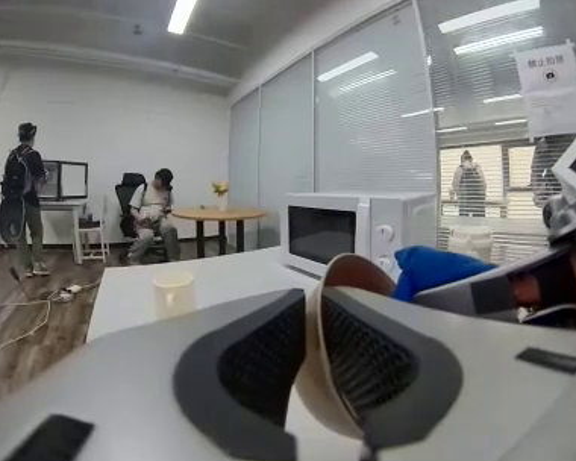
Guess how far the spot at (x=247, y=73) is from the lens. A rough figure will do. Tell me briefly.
The spot at (x=247, y=73) sits about 9ft away.
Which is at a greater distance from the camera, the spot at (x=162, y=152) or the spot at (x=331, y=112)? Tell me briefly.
The spot at (x=162, y=152) is the farther one.
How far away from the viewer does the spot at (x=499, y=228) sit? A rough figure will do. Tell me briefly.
3ft.
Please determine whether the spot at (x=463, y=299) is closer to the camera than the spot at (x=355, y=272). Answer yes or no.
Yes.
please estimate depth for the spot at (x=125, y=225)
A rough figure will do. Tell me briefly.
8ft from the camera.
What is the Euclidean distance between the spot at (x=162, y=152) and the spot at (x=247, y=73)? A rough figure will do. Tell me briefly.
Straight line: 6ft.
